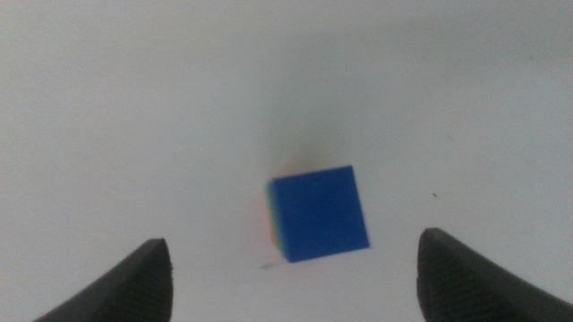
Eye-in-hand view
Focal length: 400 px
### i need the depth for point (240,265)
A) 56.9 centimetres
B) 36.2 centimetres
B

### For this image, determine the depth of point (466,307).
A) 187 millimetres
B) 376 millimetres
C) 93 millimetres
C

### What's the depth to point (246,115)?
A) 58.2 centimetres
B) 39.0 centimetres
B

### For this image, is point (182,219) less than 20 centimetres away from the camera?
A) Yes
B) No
B

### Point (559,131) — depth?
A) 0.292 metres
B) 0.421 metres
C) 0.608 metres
B

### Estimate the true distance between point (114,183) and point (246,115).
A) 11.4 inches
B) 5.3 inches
B

